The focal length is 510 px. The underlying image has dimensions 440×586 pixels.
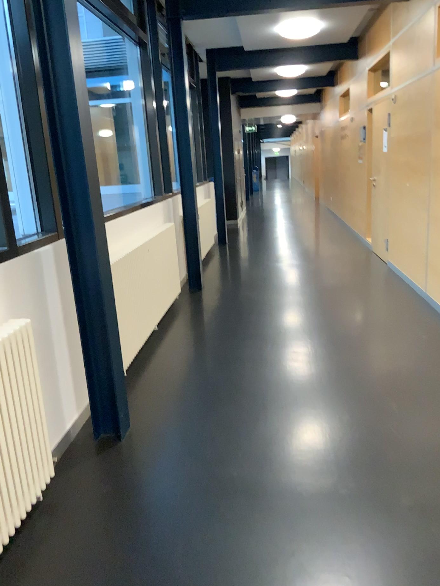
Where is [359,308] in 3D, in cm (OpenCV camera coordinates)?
(130, 15, 470)

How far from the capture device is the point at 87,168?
2.42 metres

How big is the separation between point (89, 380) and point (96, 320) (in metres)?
0.35

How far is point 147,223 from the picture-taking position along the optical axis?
13.8 ft

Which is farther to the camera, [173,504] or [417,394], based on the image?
[417,394]

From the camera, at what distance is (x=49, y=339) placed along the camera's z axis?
2.55 metres

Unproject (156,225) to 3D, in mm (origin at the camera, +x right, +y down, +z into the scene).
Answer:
(-553, -593, 4442)

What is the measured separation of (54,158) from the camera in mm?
2537

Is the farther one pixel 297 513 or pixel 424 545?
pixel 297 513

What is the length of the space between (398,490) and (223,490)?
75cm

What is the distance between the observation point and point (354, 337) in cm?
401

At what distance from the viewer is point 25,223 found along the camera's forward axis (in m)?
2.71

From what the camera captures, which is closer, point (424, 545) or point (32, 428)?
point (424, 545)

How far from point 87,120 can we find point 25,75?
0.53 m

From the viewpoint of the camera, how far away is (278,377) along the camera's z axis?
3.39 meters

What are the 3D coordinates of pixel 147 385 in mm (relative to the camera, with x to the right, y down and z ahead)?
(-486, 616, 3398)

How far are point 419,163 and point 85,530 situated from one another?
424 centimetres

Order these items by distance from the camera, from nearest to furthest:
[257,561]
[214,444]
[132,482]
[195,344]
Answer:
1. [257,561]
2. [132,482]
3. [214,444]
4. [195,344]

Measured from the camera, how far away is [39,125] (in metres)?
2.62

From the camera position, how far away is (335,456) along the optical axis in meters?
2.46

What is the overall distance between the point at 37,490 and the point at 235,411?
1.21 m

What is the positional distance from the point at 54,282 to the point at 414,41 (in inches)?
160

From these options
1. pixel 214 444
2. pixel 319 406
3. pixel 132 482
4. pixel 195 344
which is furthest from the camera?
pixel 195 344
